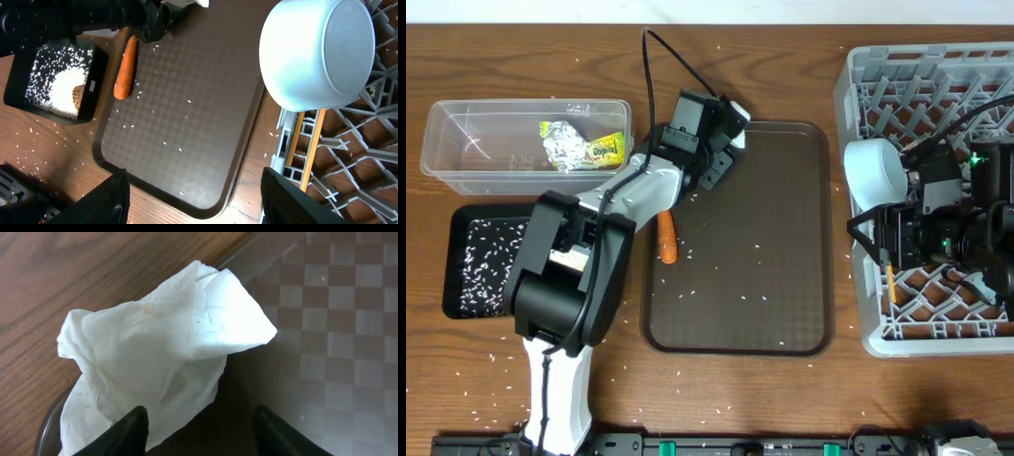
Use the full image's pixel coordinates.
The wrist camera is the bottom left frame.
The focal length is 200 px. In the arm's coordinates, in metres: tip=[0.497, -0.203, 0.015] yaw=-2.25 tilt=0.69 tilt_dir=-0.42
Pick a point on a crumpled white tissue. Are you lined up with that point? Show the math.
Crumpled white tissue: pixel (168, 350)
Where the gripper would land if it went straight down: (199, 414)
Error right in the picture ≈ -0.012 m
Error up in the picture ≈ 0.030 m
Picture right, in the arm's axes = (cos(yaw), sin(yaw)) = (cos(-2.25), sin(-2.25)) = (-0.628, -0.778)
Picture up, in the arm's axes = (-sin(yaw), cos(yaw)) = (0.778, -0.628)
Move = error right × picture right + error up × picture up = -0.012 × (-0.628, -0.778) + 0.030 × (0.778, -0.628) = (0.031, -0.010) m
Target = tip + move = (0.497, -0.203) + (0.031, -0.010) = (0.528, -0.213) m
Distance to move = √(0.031² + (-0.010)²) = 0.033 m
Lined up (within 0.02 m)? 0.033 ≥ 0.02, so no
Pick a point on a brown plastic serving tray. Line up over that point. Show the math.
Brown plastic serving tray: pixel (336, 325)
Where the gripper would land if it went straight down: (199, 414)
Error right in the picture ≈ 0.070 m
Error up in the picture ≈ 0.046 m
Picture right, in the arm's axes = (cos(yaw), sin(yaw)) = (cos(-2.25), sin(-2.25)) = (-0.628, -0.778)
Picture up, in the arm's axes = (-sin(yaw), cos(yaw)) = (0.778, -0.628)
Move = error right × picture right + error up × picture up = 0.070 × (-0.628, -0.778) + 0.046 × (0.778, -0.628) = (-0.008, -0.083) m
Target = tip + move = (0.497, -0.203) + (-0.008, -0.083) = (0.489, -0.286) m
Distance to move = √((-0.008)² + (-0.083)²) = 0.083 m
Lined up before moving (within 0.02 m)? 0.083 ≥ 0.02, so no
